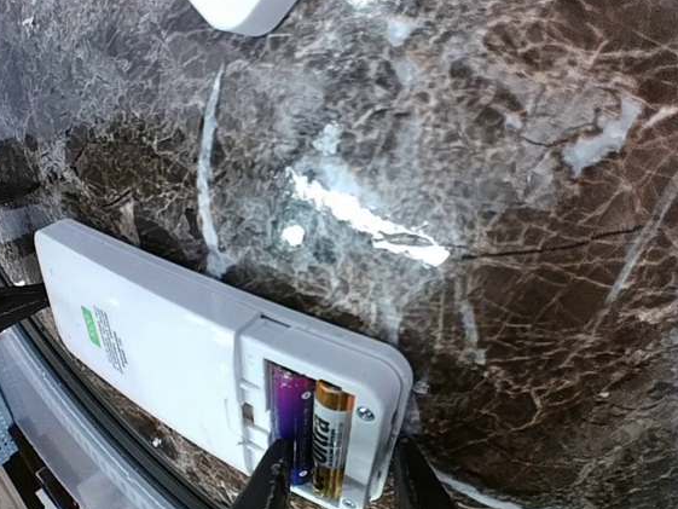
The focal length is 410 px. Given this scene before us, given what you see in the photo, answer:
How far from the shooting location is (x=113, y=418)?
7.95 inches

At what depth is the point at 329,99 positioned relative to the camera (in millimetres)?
73

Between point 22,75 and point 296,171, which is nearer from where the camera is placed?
point 296,171

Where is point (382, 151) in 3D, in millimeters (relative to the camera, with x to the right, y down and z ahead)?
(8, -18, 72)

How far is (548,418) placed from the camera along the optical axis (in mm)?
73

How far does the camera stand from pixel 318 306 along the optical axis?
0.091 metres

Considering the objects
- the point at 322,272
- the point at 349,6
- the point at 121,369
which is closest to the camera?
the point at 349,6

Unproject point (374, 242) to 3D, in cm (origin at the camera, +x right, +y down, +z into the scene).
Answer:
(0.7, -0.2, 7.9)

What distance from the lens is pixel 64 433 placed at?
0.949 feet

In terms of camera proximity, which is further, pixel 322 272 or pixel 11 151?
pixel 11 151

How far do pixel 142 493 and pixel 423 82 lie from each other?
0.283 metres

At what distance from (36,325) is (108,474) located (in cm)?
12.7

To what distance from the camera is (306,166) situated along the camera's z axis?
81mm

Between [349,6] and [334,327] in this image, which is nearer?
[349,6]

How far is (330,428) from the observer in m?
0.083

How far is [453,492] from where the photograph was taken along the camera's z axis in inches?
3.63

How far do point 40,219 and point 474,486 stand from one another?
0.669 ft

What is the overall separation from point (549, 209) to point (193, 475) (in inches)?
7.26

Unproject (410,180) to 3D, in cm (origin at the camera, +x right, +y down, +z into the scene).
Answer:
(1.3, -1.3, 7.1)

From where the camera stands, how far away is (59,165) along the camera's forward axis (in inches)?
5.30

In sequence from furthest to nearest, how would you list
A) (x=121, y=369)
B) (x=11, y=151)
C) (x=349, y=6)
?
(x=11, y=151), (x=121, y=369), (x=349, y=6)

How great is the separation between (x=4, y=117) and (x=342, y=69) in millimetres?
199
